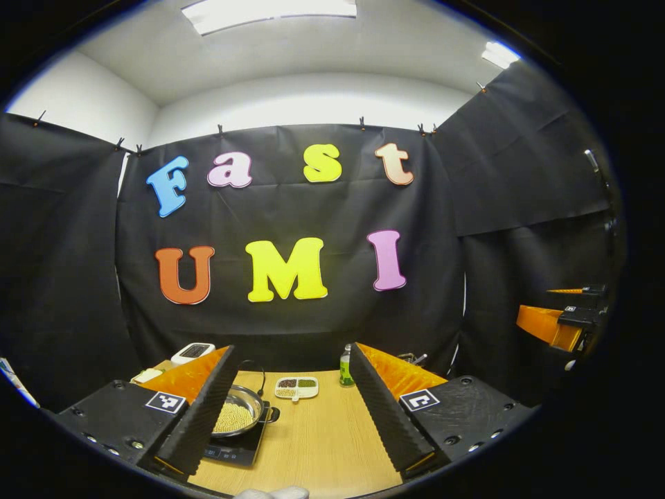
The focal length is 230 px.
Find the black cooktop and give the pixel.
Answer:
(233, 447)

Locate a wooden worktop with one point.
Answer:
(326, 436)

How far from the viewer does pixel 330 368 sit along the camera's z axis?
0.896m

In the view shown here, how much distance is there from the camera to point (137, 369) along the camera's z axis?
641 millimetres

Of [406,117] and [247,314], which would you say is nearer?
[247,314]

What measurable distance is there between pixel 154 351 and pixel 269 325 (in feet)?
2.201

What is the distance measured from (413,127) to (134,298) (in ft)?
6.377

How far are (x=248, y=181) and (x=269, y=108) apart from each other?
0.748m

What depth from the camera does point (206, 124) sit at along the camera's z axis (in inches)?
42.85

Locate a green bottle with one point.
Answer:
[343, 367]

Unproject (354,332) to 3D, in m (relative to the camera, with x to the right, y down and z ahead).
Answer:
(0.109, 0.420, 0.934)

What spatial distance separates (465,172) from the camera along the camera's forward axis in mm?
946

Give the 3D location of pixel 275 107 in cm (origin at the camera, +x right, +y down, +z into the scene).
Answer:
(-33.3, -109.0, 116.2)

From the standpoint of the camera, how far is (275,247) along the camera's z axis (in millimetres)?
920

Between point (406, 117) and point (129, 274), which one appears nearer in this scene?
point (129, 274)

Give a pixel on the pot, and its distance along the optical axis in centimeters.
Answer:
(237, 410), 43.5 centimeters

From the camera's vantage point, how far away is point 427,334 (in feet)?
3.161

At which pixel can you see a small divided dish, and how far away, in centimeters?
(296, 387), 64.3 centimeters

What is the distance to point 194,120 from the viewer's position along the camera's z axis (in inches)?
42.71

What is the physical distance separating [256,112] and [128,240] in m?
1.191

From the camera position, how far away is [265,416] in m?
0.435
